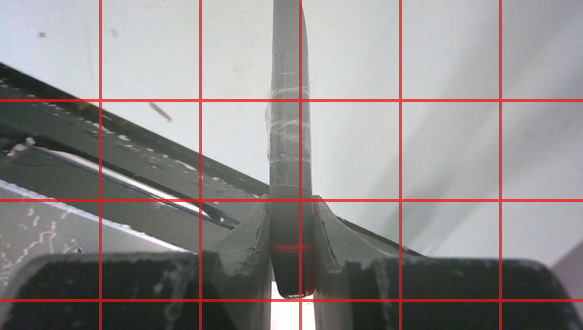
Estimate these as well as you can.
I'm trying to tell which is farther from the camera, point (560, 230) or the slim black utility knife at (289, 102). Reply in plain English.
Between point (560, 230) and the slim black utility knife at (289, 102), the greater distance from the camera belongs to point (560, 230).
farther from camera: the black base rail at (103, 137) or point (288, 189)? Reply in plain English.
As for the black base rail at (103, 137) and point (288, 189), the farther away is the black base rail at (103, 137).
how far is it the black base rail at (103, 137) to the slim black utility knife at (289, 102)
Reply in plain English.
The distance from the black base rail at (103, 137) to the slim black utility knife at (289, 102) is 11.6 inches.
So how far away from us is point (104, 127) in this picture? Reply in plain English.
In camera coordinates, point (104, 127) has a depth of 12.9 inches.
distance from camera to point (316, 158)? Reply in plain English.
Point (316, 158) has a depth from the camera of 14.1 inches.
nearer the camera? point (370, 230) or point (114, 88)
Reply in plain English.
Looking at point (370, 230) and point (114, 88), what sits nearer the lens is point (114, 88).
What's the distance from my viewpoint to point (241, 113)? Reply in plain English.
The estimated depth of point (241, 113) from the camera is 12.9 inches.
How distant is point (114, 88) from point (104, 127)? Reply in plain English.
The distance from point (104, 127) to point (114, 88) is 1.9 inches.
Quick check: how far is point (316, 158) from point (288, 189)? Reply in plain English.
A string stretched from point (316, 158) to point (288, 189) would measure 9.5 inches.
